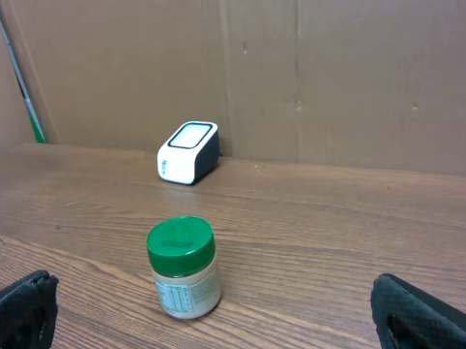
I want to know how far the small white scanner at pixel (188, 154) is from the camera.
About 583 mm

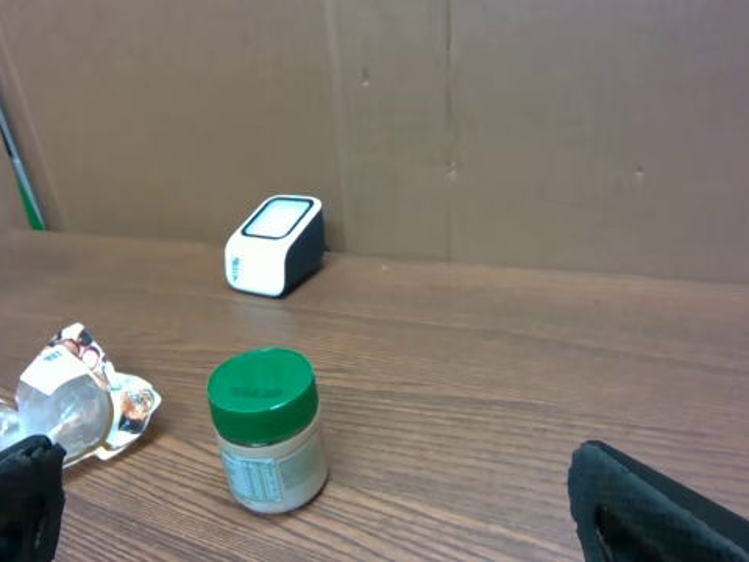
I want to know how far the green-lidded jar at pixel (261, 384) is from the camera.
About 305 mm

